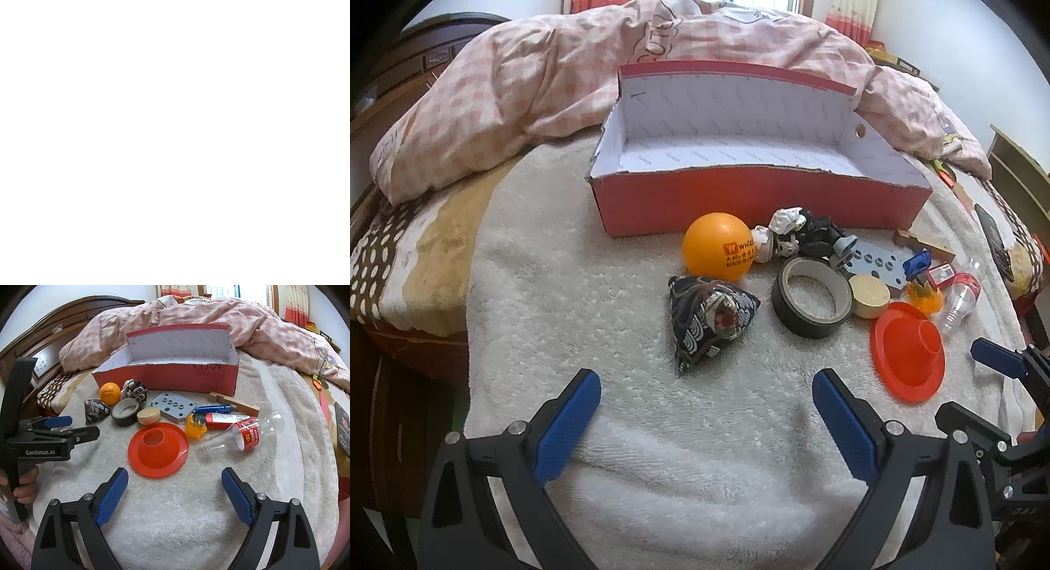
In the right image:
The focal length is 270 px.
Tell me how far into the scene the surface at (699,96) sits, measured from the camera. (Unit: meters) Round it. 0.23 meters.
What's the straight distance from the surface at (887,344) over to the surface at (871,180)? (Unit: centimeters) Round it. 11 centimeters.
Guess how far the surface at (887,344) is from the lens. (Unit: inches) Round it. 5 inches.
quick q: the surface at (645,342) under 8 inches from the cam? Yes.
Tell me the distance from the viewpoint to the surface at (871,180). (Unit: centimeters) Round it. 15 centimeters.
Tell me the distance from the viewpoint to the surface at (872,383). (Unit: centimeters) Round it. 13 centimeters.
